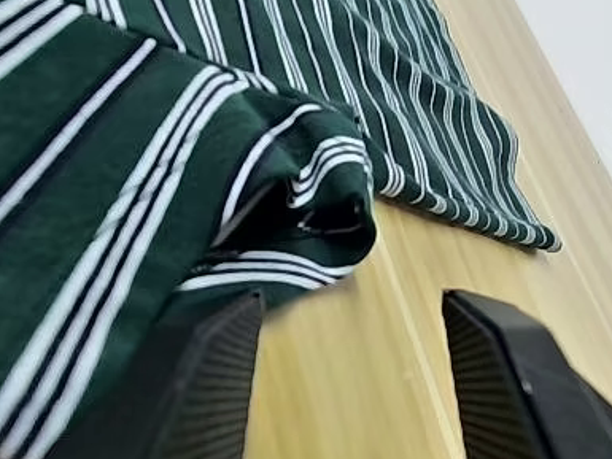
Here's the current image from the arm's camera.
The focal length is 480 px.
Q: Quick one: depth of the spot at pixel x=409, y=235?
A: 8.3 in from the camera.
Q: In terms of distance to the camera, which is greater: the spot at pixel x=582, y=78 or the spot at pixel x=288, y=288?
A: The more distant is the spot at pixel x=582, y=78.
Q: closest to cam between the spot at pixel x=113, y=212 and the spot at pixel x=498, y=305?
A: The closer one is the spot at pixel x=498, y=305.
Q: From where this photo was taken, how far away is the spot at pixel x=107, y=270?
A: It's about 3.9 in away.
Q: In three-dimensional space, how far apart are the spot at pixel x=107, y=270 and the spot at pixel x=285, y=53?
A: Best guess: 5.4 in.
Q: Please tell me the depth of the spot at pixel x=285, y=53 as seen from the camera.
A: 8.1 in or so.
